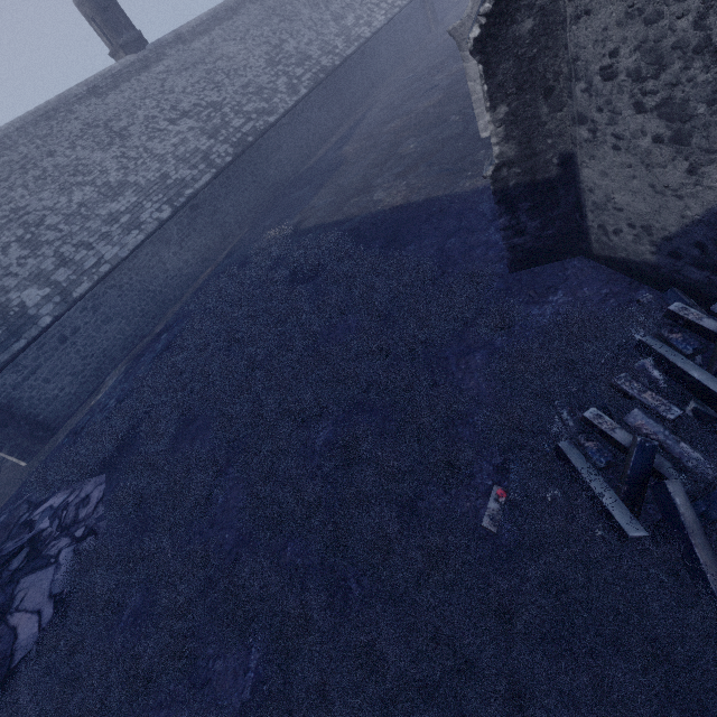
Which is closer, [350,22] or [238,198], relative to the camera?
[238,198]

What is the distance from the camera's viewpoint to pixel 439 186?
38.8 ft

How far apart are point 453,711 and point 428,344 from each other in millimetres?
5291

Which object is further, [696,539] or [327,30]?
[327,30]

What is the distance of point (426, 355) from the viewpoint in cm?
728

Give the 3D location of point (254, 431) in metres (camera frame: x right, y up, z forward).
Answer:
(-2.34, -1.66, 8.09)

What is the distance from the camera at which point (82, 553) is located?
8242 millimetres

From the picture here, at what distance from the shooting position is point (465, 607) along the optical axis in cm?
397

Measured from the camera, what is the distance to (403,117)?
19047 mm

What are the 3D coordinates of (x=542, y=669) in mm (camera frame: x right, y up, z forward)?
(1793, -3025, 3488)

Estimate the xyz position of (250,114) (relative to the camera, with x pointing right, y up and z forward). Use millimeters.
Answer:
(-6158, 13880, 20422)

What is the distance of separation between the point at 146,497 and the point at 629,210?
10.8 metres

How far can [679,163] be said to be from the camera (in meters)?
4.30

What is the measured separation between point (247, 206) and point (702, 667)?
22.1 metres

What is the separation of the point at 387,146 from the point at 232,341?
12.6 metres

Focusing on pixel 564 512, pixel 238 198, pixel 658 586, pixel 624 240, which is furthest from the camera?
pixel 238 198

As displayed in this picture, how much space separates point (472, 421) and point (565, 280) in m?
3.38

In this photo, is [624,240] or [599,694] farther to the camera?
[624,240]

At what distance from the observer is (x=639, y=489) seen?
3.93m

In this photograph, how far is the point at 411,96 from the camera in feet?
68.7

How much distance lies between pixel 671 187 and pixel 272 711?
323 inches

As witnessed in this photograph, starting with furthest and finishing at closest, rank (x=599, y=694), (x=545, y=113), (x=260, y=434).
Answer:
(x=260, y=434)
(x=545, y=113)
(x=599, y=694)

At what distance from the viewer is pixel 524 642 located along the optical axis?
355 centimetres
